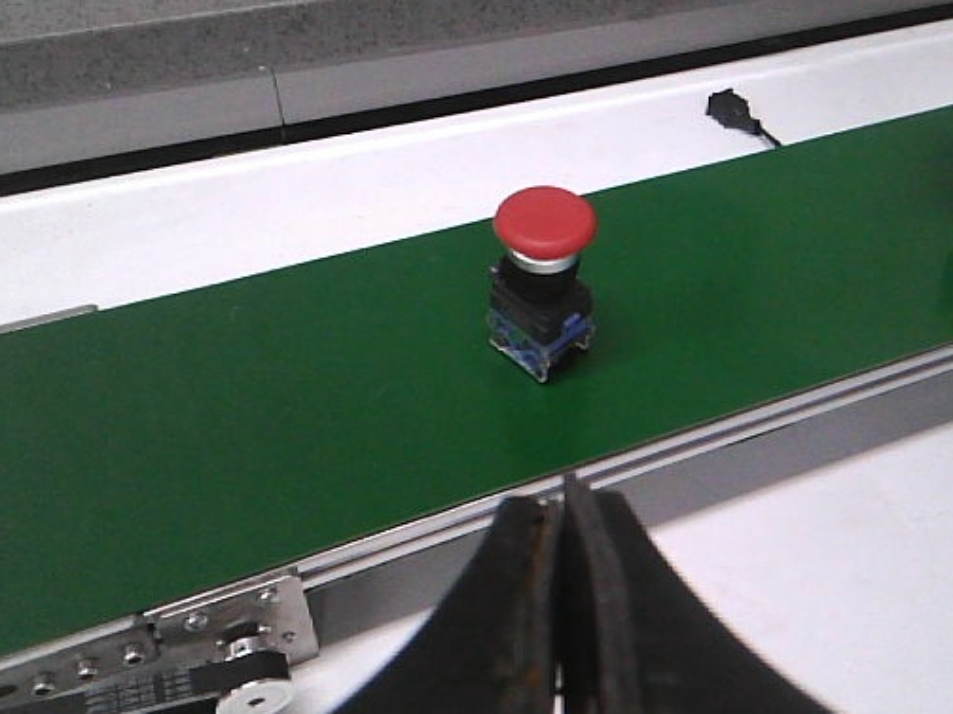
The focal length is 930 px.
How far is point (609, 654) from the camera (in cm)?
8.2
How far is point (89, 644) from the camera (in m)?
0.307
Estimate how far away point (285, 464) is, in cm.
35.5
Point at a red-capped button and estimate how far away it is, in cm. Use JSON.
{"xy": [544, 222], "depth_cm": 32.5}
